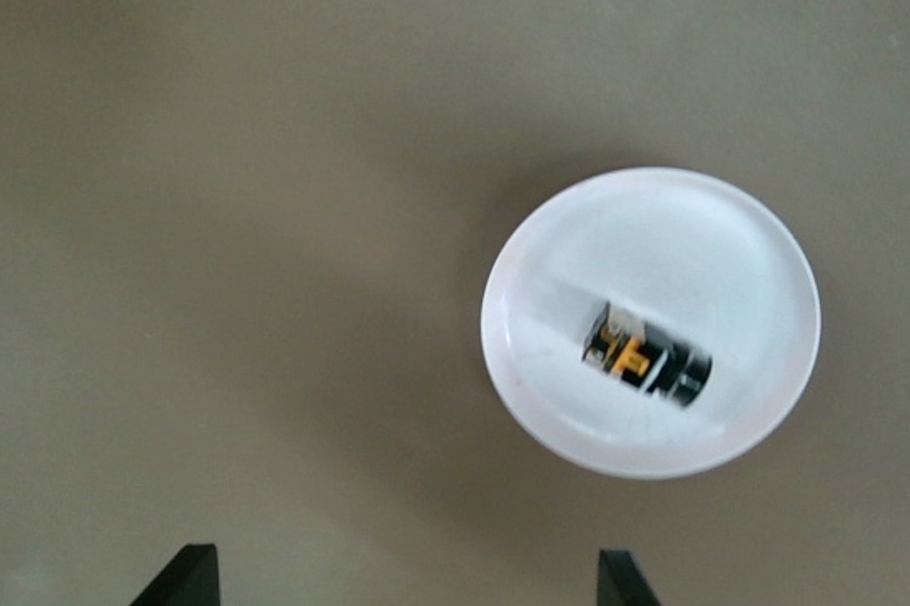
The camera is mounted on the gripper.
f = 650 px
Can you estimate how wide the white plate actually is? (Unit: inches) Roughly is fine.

7 inches

